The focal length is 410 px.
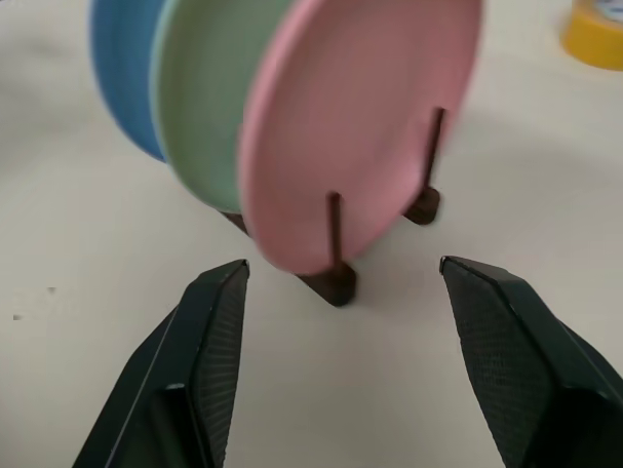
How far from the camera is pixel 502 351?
0.243ft

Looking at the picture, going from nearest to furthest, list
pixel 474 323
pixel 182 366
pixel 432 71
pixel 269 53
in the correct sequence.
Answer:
1. pixel 182 366
2. pixel 474 323
3. pixel 269 53
4. pixel 432 71

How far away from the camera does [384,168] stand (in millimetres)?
259

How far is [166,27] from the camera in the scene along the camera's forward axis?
15.0 centimetres

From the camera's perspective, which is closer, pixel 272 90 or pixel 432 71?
pixel 272 90

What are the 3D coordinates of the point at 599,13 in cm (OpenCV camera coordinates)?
(28.2, -21.6, 40.2)

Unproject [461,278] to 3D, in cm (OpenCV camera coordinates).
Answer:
(3.5, 1.0, 9.5)

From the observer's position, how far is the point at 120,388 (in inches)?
2.38

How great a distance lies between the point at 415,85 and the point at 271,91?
139 mm

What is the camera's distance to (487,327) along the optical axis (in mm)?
80

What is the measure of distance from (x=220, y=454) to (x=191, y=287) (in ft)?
0.100

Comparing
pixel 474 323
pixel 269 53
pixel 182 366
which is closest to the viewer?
pixel 182 366

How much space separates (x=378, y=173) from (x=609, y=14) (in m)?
0.336

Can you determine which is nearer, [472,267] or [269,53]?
[472,267]

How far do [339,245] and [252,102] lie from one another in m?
0.113

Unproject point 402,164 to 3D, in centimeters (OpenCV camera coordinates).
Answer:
(6.0, -4.5, 26.8)

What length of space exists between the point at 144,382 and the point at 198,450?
0.015 meters

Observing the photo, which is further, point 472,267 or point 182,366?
point 472,267

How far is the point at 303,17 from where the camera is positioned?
0.417 feet

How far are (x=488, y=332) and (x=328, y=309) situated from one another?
193 mm

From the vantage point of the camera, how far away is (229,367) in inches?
3.07

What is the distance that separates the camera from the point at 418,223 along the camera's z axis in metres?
0.306

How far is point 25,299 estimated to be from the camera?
0.966ft
